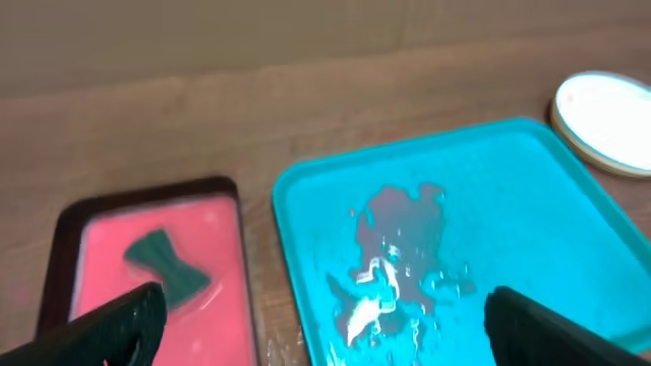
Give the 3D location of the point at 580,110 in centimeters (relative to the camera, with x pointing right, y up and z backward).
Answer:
(39.6, 11.5, -51.1)

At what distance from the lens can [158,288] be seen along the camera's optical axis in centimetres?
9.2

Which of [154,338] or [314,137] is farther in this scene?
[314,137]

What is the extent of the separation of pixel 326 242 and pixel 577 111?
1.475ft

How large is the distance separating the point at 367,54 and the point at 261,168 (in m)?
0.291

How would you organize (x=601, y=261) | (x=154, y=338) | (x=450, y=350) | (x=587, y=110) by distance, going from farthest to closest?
(x=587, y=110) → (x=601, y=261) → (x=450, y=350) → (x=154, y=338)

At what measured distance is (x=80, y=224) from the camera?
1.190ft

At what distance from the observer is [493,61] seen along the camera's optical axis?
579 mm

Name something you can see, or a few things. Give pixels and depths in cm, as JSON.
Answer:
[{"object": "teal tray", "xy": [529, 224], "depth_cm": 40.4}, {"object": "small red tray", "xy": [102, 244], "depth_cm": 36.0}]

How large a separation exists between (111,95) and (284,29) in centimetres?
27.7

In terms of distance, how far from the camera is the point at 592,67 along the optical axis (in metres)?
0.584

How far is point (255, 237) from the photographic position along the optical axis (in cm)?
38.1

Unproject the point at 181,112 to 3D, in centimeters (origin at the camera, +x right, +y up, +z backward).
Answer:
(-21.1, 10.4, -47.8)

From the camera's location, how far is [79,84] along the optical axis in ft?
1.597

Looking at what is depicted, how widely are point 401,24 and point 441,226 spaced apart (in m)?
0.346

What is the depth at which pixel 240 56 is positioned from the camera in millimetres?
517

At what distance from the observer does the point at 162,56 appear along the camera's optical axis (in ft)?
1.593

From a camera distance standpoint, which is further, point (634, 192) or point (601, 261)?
point (634, 192)
